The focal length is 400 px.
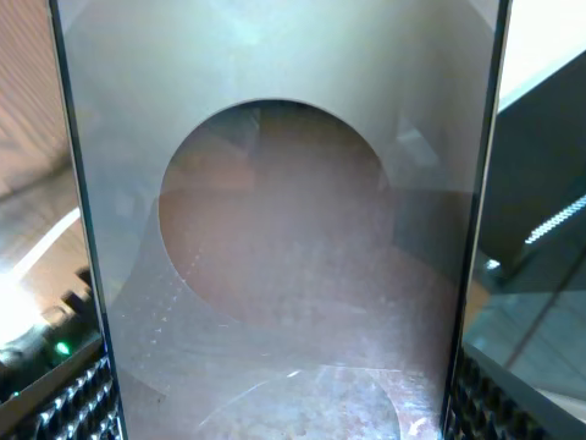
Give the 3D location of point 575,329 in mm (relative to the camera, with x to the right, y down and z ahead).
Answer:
(974, 377, 1360)

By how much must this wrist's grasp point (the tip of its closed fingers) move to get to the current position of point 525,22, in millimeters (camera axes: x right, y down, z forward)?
(307, -293, 422)

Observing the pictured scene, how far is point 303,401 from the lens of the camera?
9.5 centimetres

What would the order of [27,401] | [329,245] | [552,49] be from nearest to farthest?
[27,401], [329,245], [552,49]

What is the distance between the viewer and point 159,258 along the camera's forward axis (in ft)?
0.276

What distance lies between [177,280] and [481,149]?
2.67 inches

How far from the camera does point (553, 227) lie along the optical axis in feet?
3.909

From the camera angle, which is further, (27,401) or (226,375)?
(226,375)

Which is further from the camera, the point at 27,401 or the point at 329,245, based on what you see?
the point at 329,245

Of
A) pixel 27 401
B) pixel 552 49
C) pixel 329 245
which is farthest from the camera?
pixel 552 49

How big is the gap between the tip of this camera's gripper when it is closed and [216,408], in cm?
2.1

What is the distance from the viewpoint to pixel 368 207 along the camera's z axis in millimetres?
81

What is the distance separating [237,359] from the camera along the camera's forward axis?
0.092 metres

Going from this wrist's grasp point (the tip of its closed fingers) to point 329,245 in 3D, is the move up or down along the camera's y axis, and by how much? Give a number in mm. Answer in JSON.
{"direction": "up", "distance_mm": 29}

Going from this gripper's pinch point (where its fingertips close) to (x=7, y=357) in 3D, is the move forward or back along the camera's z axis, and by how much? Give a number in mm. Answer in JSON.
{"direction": "forward", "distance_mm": 324}

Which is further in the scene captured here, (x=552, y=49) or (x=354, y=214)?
(x=552, y=49)

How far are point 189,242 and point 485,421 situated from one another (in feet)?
0.220

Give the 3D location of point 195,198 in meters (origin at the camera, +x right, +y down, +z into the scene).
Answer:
(-0.020, -0.004, 0.081)

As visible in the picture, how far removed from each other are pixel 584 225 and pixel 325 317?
1401 millimetres

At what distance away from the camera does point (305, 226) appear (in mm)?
83

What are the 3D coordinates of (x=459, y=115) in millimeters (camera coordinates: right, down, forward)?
(32, -20, 75)

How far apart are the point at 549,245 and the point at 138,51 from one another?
1414 mm

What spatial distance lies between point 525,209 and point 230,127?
1.270m

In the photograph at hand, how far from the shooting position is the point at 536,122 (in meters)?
1.032

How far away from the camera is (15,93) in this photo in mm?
366

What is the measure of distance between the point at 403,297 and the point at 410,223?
17mm

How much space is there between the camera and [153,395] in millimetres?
93
